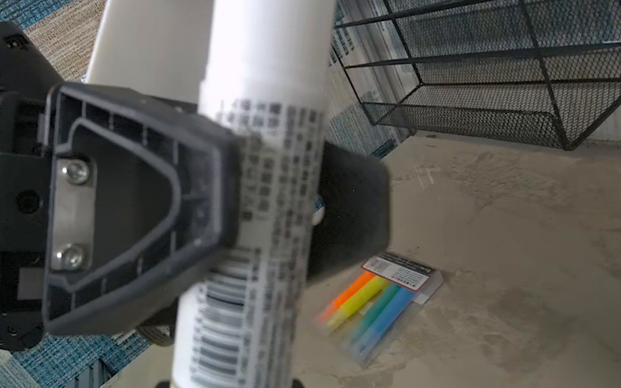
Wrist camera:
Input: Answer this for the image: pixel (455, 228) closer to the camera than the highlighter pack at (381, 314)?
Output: no
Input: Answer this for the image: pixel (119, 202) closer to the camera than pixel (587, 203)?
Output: yes
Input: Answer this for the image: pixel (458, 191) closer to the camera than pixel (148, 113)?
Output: no
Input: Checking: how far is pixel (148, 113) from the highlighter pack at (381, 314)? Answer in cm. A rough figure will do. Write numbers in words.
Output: forty-five centimetres
